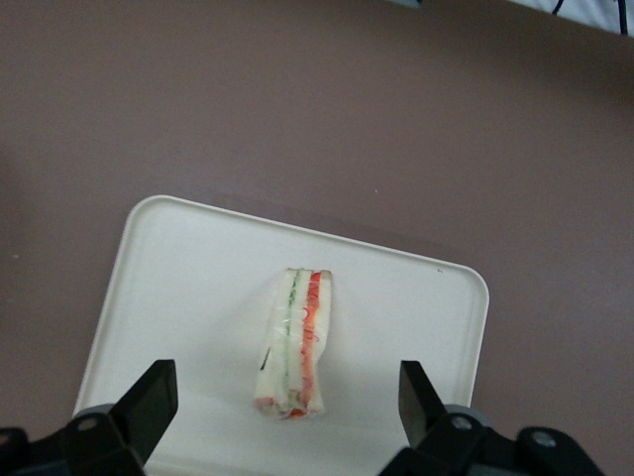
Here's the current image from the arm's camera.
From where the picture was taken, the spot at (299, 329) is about 35.0 cm away.
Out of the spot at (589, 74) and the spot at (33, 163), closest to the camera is the spot at (33, 163).
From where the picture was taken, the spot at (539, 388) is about 40.9 cm away.
